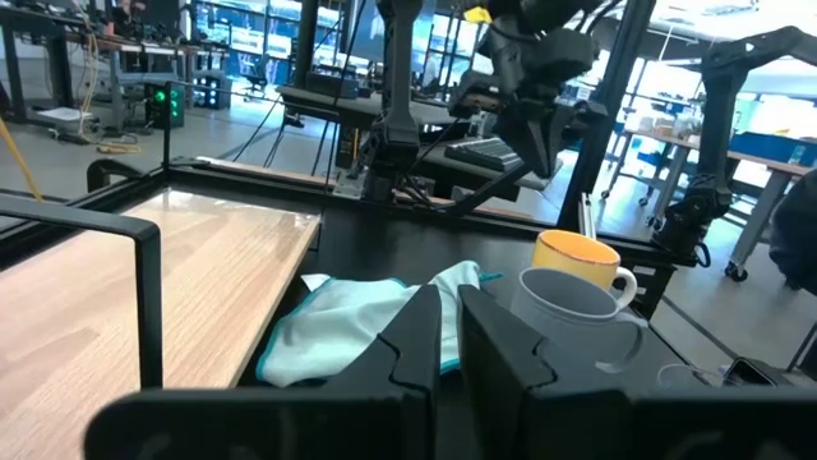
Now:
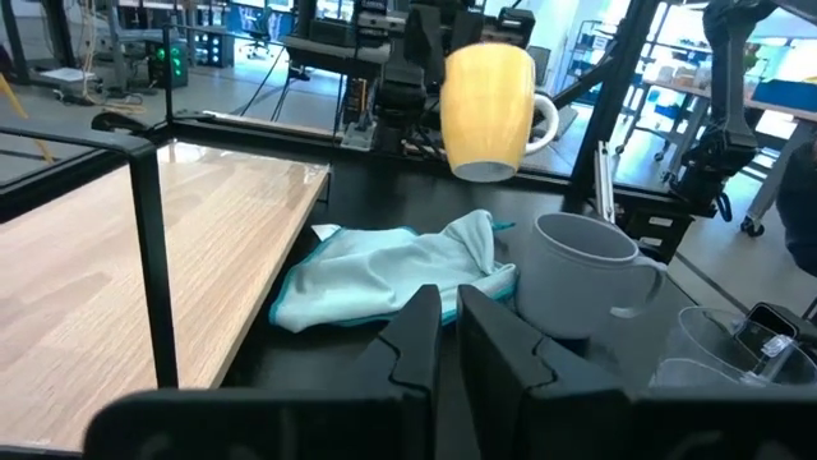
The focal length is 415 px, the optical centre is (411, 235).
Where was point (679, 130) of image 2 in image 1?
[661, 177]
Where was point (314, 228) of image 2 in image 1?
[304, 277]
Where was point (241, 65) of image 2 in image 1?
[237, 108]
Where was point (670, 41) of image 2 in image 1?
[649, 93]
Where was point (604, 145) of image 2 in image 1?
[587, 196]
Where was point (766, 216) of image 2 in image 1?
[748, 261]
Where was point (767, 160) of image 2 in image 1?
[746, 206]
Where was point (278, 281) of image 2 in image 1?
[267, 334]
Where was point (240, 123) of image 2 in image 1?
[235, 170]
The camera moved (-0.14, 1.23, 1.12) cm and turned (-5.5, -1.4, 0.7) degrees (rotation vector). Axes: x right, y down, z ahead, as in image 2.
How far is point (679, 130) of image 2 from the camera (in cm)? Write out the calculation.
Same point in image 1: (661, 177)
Lens distortion: small
With the camera's turn undone = (661, 177) rotated by (5.5, 1.4, -0.7) degrees = (679, 131)
Disparity in y = 131 - 130 = 1 px, too small to triangulate
Depth ≈ 387.6 cm
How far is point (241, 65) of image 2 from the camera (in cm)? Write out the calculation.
Same point in image 1: (237, 108)
Lens distortion: small
With the camera's turn undone = (237, 108) rotated by (5.5, 1.4, -0.7) degrees = (241, 67)
Disparity in y = 67 - 65 = 2 px, too small to triangulate
Depth ≈ 436.9 cm
